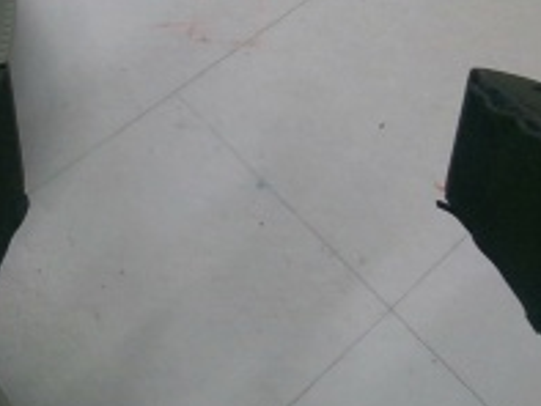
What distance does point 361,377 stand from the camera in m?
0.160

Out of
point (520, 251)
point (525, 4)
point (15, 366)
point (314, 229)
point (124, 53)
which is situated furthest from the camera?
point (525, 4)

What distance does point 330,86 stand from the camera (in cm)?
19.6

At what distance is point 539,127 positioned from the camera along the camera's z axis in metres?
0.086

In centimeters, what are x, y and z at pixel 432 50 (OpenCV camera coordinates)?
(5.4, -5.1, 20.4)

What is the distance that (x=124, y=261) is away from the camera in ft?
0.547

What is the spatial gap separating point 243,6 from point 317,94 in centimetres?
4.4

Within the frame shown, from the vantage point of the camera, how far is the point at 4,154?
0.315 feet

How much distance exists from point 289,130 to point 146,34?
0.200 ft

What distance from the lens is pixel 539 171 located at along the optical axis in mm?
86

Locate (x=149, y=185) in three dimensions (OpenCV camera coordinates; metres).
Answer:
(-0.036, -0.005, 0.177)

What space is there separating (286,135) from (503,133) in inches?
3.93

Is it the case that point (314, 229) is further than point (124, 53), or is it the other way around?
point (124, 53)

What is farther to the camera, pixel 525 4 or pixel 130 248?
pixel 525 4

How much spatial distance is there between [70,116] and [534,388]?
151 mm

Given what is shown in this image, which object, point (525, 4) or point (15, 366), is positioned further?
point (525, 4)

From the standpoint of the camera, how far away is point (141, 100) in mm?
189

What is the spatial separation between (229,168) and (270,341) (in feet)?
0.172

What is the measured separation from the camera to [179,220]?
17.3cm

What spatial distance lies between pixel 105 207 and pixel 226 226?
0.119ft

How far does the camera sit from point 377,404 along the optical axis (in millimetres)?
158

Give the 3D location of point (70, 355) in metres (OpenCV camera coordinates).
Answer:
(-0.053, 0.040, 0.155)

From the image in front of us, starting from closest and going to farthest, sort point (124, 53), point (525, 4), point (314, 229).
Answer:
point (314, 229) → point (124, 53) → point (525, 4)
